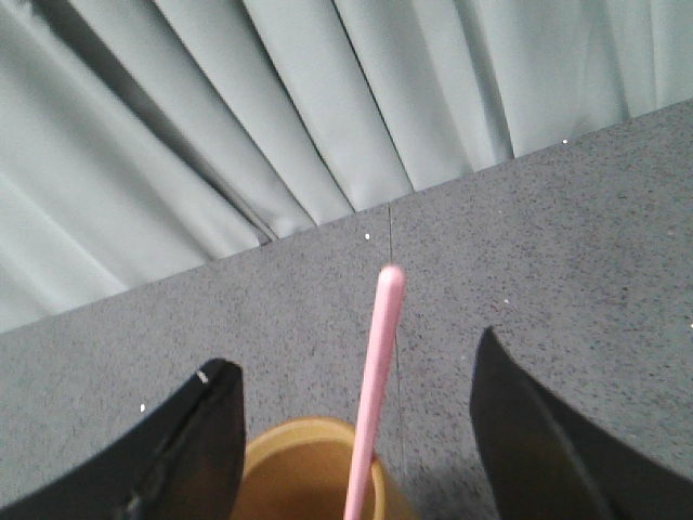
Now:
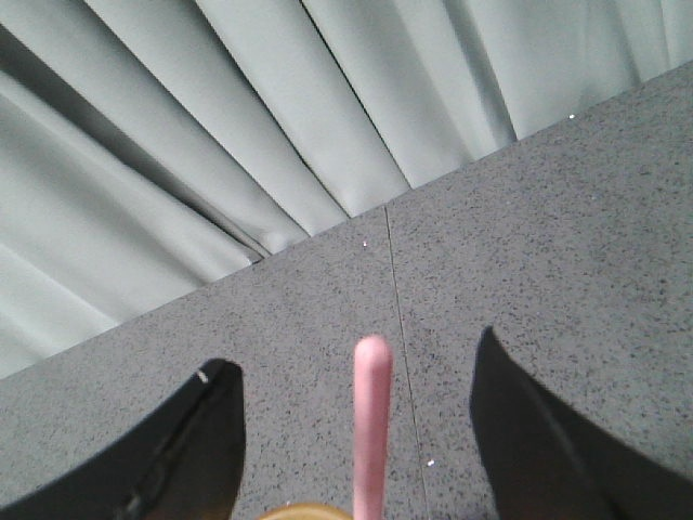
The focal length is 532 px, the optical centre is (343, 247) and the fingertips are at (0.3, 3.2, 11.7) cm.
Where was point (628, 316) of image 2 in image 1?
[592, 316]
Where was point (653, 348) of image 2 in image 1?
[610, 342]
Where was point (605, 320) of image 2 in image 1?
[572, 317]
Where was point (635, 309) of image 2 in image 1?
[598, 310]
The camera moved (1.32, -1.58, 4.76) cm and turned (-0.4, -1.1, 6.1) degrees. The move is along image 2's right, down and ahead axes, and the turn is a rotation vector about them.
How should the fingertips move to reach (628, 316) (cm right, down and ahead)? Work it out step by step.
Match in image 1: (592, 316)
Lens distortion: small
Corrected for the turn = (592, 316) rotated by (0.4, 1.1, -6.1) degrees = (610, 285)
Disparity in y = 285 − 316 = -31 px
Pixels from centre = 285 − 247 = 38 px
Depth = (focal length × move down − pixels from centre × move ahead) / disparity = (532 × (-1.58) − 38 × 4.76) / (-31) = (-840.56 − 180.88) / (-31) = -1021.44 / (-31) = 32.9 cm
Right of the camera = (x − centre x) × depth / focal length = (628 − 343) × 32.9 / 532 = 17.6 cm
Down from the camera = (y − centre y) × depth / focal length = (316 − 247) × 32.9 / 532 = 4.3 cm
Offset = (right, down, depth) − fingertips = (17.6, 4.3, 32.9) − (0.3, 3.2, 11.7) = (17.3, 1.1, 21.2) cm
Between the fingers? no
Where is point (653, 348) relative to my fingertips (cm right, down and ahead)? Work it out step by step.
Match in image 1: (610, 342)
Lens distortion: small
Corrected for the turn = (610, 342) rotated by (0.4, 1.1, -6.1) degrees = (631, 309)
Disparity in y = 309 − 348 = -39 px
Pixels from centre = 309 − 247 = 62 px
Depth = (focal length × move down − pixels from centre × move ahead) / disparity = (532 × (-1.58) − 62 × 4.76) / (-39) = (-840.56 − 295.12) / (-39) = -1135.68 / (-39) = 29.1 cm
Right of the camera ≈ 16.7 cm
Down from the camera ≈ 5.5 cm
Offset = (right, down, depth) − fingertips = (16.7, 5.5, 29.1) − (0.3, 3.2, 11.7) = (16.4, 2.3, 17.4) cm
Between the fingers? no
